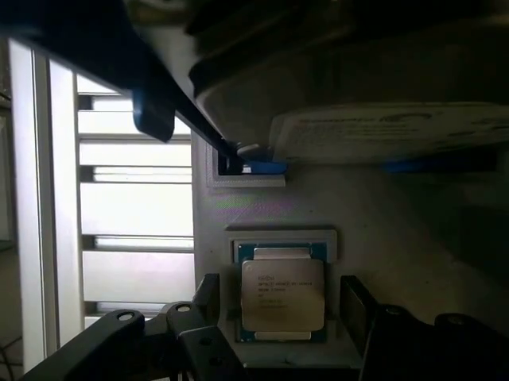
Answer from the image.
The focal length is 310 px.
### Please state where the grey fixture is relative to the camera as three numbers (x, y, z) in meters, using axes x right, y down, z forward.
(0.039, 0.026, 0.159)

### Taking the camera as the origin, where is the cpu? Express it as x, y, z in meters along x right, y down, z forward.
(0.015, 0.050, 0.159)

